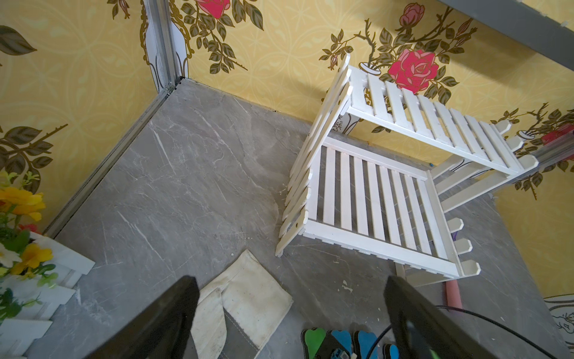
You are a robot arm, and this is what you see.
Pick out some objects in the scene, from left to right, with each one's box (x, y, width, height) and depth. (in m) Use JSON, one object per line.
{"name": "beige cloth", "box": [191, 250, 102, 109], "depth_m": 0.345}
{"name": "white picket fence planter", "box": [275, 55, 263, 231], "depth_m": 0.360}
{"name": "pink cylinder", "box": [445, 280, 18, 29], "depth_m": 0.446}

